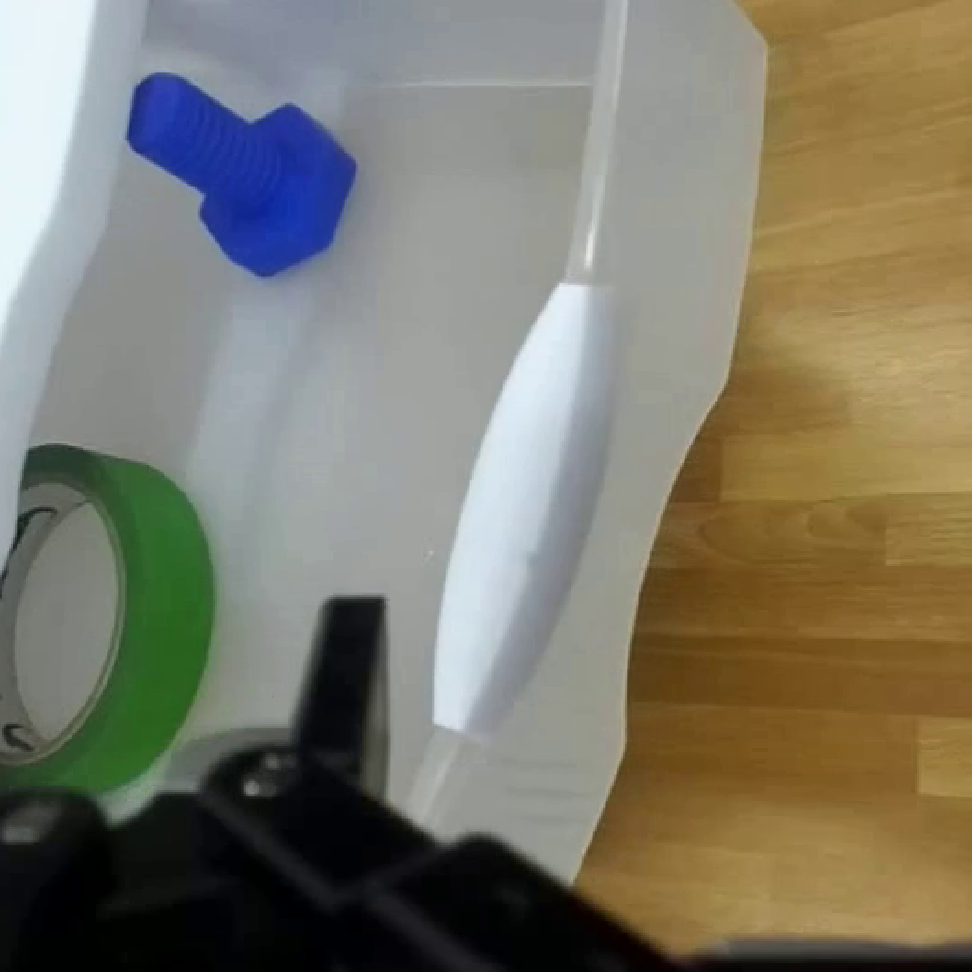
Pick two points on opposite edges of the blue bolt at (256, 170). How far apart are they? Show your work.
True span: about 6.4 cm
Opposite edges: (171, 74), (325, 247)
Span in the image = sqrt((325 - 171)^2 + (247 - 74)^2) = 232 px
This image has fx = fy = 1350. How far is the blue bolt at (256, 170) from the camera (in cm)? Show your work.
Depth = focal length * true span / span in the image = 1350 * 6.4 / 232 = 37.2 cm
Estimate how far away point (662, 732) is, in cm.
55.0
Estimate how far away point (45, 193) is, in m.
0.343
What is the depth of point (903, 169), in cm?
54.2
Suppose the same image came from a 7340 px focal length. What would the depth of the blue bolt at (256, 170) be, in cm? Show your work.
Depth = focal length * true span / span in the image = 7340 * 6.4 / 232 = 202.5 cm
